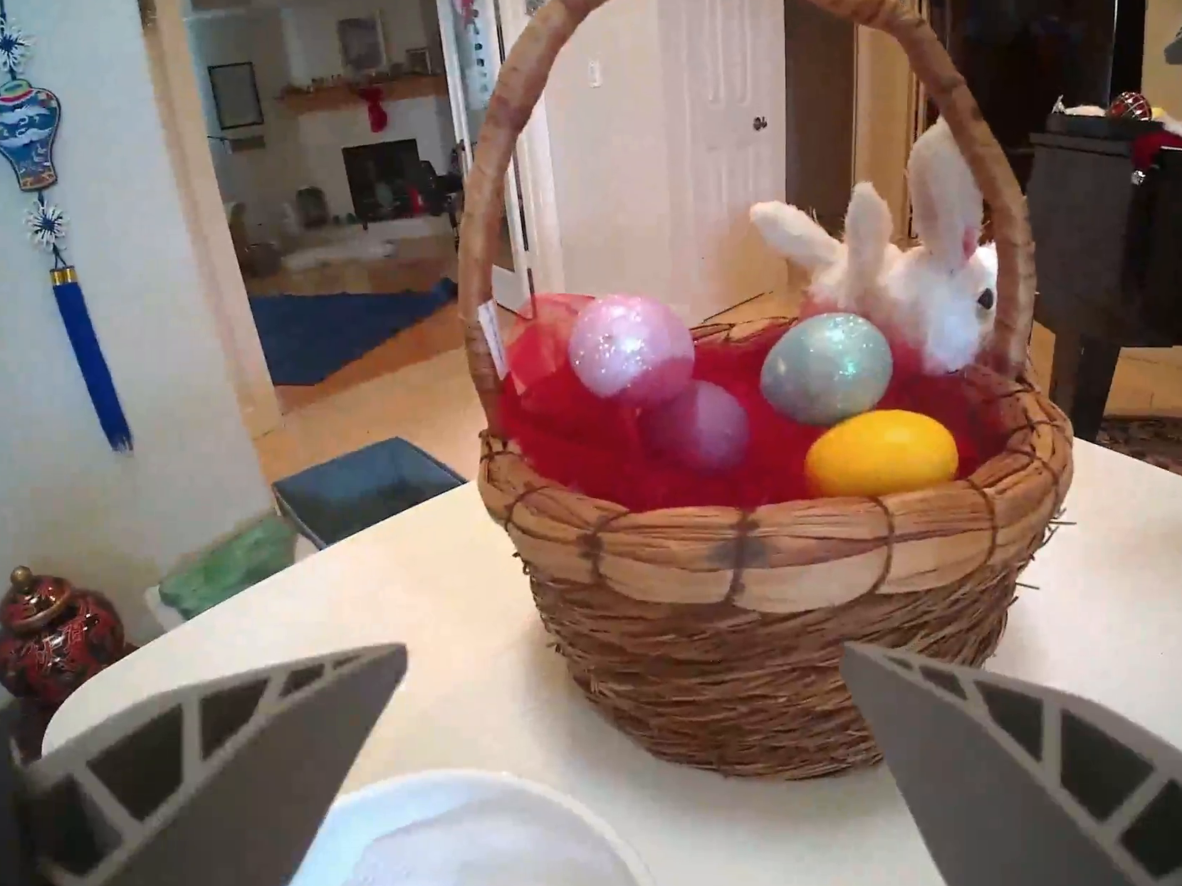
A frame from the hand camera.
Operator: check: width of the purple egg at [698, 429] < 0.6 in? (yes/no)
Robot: no
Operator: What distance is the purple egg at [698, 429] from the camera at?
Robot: ~25.9 cm
